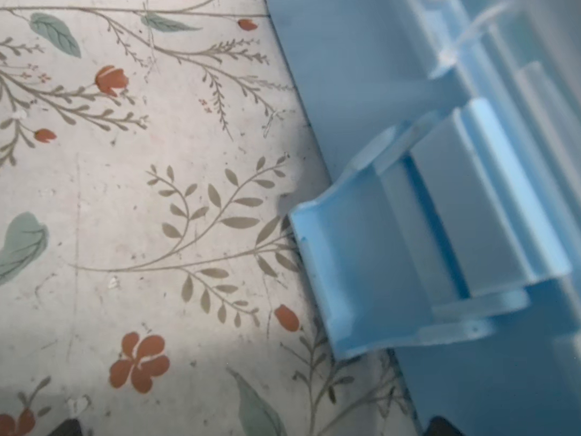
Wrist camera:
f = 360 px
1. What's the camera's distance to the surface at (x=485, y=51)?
7.8 centimeters
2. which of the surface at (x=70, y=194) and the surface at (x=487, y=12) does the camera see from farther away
the surface at (x=70, y=194)
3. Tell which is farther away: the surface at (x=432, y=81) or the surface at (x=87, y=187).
the surface at (x=87, y=187)
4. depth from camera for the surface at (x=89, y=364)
9.8 centimeters
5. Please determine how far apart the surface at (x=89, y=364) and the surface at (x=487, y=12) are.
12.6 centimeters
